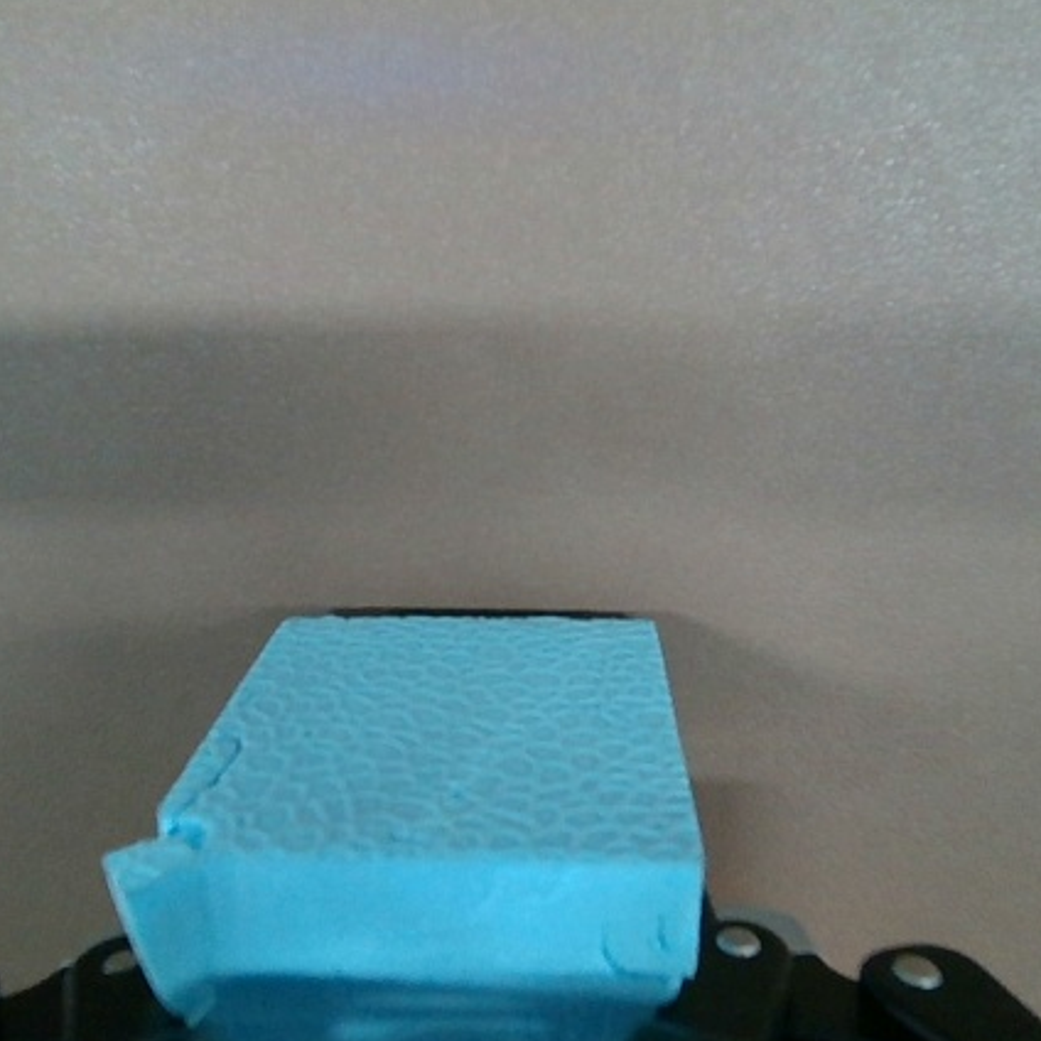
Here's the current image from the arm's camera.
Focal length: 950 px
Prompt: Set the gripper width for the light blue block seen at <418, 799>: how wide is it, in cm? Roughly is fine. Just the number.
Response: 6

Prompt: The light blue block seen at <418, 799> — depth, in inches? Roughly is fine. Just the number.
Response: 4

